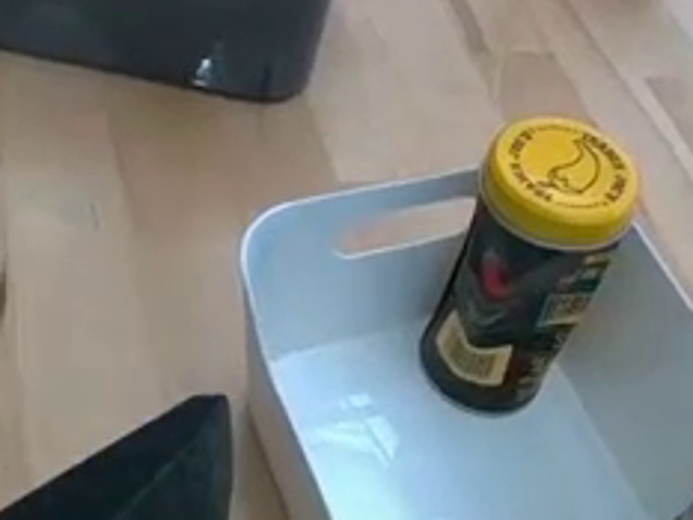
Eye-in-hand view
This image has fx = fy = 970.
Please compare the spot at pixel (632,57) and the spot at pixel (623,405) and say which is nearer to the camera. spot at pixel (623,405)
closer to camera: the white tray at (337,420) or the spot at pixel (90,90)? white tray at (337,420)
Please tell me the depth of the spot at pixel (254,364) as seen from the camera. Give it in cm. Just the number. 31.5
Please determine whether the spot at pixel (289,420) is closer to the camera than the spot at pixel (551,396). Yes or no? yes
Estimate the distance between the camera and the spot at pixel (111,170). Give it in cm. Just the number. 42.2
